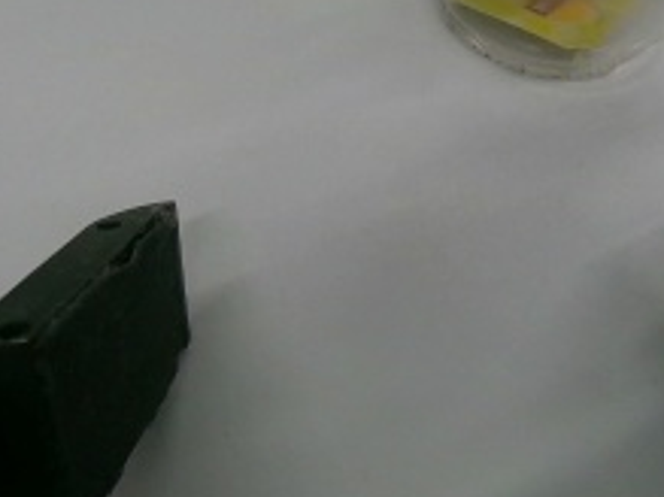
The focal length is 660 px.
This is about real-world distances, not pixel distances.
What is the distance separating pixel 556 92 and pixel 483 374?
2.14 inches

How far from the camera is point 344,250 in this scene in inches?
4.12

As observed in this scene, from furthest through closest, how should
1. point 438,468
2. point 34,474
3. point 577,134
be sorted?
point 577,134
point 438,468
point 34,474

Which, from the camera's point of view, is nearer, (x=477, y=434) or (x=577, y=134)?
(x=477, y=434)

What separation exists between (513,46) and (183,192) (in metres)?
0.066

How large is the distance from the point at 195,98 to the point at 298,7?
0.094 ft

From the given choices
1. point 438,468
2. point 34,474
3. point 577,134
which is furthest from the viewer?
point 577,134

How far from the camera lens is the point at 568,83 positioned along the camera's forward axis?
116 millimetres

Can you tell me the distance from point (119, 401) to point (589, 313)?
6.7 cm

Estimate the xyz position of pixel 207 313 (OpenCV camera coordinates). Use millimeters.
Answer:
(-18, 10, 101)

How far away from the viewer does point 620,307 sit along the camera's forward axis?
0.098 m

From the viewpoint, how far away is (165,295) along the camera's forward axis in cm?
8.4

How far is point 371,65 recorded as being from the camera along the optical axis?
0.120 m

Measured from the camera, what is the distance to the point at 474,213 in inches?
4.17

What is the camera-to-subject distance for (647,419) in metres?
0.091

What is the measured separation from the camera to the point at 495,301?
0.327 ft

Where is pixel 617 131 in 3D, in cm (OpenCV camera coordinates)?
(5.0, -2.1, 11.2)

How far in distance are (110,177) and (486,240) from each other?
63 millimetres

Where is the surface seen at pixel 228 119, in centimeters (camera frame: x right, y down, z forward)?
(-1.8, -2.3, 11.6)

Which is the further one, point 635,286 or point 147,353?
point 635,286

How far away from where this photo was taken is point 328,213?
10.7 centimetres

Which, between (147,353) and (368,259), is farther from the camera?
(368,259)

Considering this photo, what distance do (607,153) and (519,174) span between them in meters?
0.016
